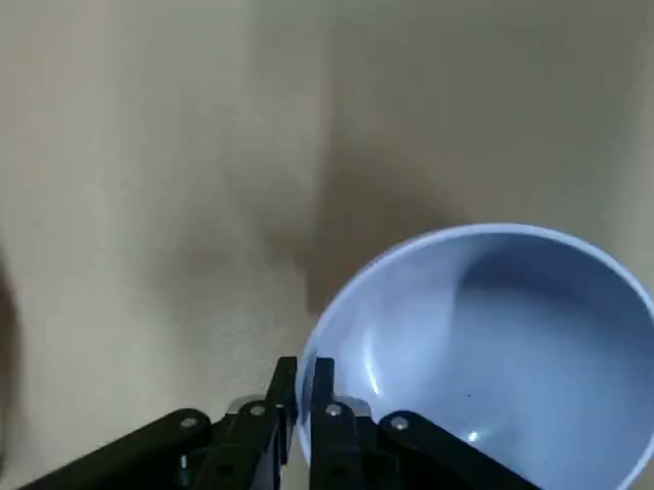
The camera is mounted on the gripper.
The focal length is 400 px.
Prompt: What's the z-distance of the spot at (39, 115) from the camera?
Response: around 6.7in

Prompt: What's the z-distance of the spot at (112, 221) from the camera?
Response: around 7.2in

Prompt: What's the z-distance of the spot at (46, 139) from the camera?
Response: around 6.8in

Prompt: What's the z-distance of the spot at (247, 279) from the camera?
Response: around 7.4in

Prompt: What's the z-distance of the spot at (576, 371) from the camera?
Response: around 6.1in

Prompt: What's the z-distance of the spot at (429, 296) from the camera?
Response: around 6.5in

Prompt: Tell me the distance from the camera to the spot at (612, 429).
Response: around 5.8in

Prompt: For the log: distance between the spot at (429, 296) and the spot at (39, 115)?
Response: around 7.3in

